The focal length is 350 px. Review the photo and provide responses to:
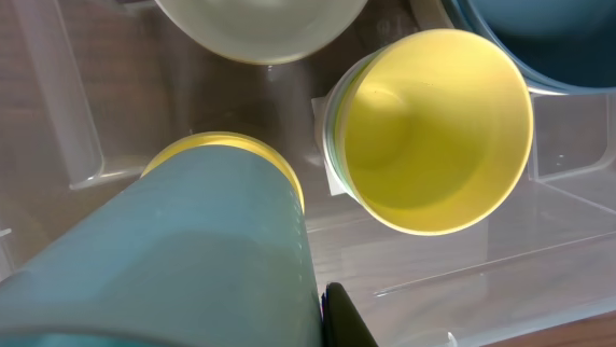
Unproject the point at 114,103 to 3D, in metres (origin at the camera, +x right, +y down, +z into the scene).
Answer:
(-0.130, -0.047, 0.235)

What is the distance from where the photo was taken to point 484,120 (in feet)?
0.509

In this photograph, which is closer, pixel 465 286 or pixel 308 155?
pixel 308 155

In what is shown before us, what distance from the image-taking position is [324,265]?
272mm

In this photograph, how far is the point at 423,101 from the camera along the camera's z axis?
0.651 feet

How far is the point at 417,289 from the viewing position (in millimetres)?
286

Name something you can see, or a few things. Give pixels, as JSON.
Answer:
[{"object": "teal cup", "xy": [178, 274]}]

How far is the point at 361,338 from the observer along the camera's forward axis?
0.064 m

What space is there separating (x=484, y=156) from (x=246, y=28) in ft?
0.499

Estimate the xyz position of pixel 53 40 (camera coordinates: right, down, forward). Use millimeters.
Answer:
(-164, -86, 224)

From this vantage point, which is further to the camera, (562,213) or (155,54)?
(562,213)

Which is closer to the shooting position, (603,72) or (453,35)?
(453,35)

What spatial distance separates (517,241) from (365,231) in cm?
13.3

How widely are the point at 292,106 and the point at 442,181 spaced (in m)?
0.121

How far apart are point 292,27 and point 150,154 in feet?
0.423

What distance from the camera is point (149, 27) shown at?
23.0 cm

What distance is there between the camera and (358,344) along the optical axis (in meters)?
0.062

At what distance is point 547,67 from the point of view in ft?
0.670
